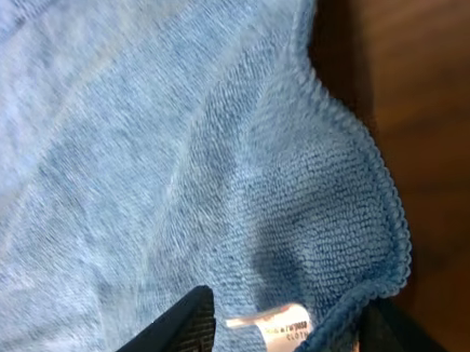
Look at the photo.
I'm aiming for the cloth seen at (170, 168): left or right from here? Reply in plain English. Relative to the end effector, the cloth seen at (170, 168) falls on the left.
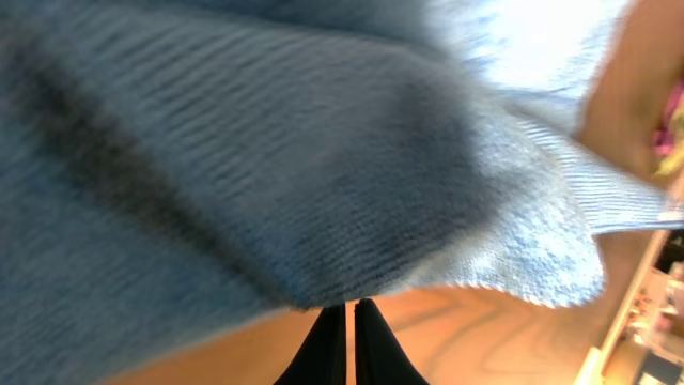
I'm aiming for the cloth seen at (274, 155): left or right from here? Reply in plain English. Relative to the end effector, the cloth seen at (274, 155) falls on the left.
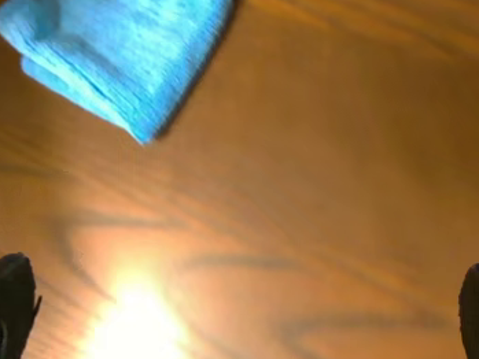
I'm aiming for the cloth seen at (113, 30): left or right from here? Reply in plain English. Relative to the end effector, the cloth seen at (113, 30) falls on the left.
